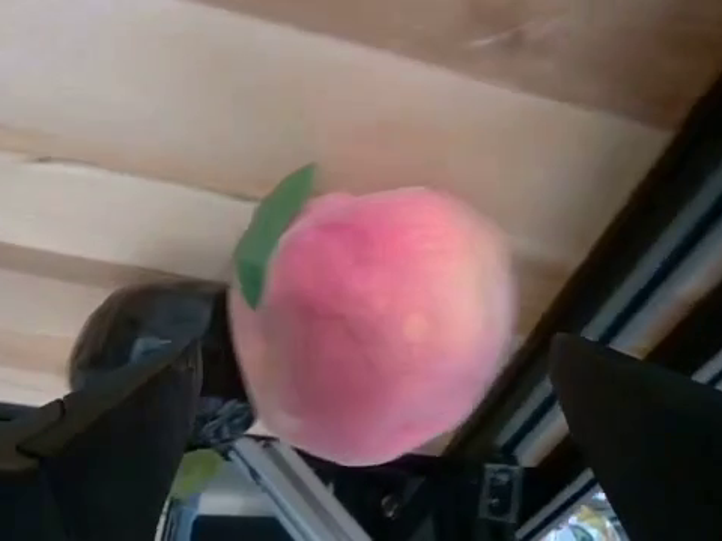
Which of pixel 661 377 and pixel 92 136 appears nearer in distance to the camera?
pixel 661 377

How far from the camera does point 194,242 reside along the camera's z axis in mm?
166

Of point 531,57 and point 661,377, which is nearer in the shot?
point 661,377

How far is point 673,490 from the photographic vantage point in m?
0.08

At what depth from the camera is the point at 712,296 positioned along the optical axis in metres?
0.18

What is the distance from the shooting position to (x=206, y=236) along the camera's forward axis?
164 mm

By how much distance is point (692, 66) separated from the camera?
14.0cm

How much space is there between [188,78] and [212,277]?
0.239 feet

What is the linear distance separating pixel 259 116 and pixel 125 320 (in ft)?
0.25

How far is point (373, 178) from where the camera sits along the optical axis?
0.15 metres

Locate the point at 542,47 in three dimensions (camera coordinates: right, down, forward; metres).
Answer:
(0.048, -0.060, 0.132)

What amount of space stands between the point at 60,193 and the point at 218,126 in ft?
0.19

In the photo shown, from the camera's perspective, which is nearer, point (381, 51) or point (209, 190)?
point (381, 51)

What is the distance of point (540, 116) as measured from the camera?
0.478ft

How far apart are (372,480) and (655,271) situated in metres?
0.18

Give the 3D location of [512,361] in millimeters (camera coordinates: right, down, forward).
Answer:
(67, 41, 221)

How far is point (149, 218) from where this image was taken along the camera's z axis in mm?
158

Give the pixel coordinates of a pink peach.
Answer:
(372,325)
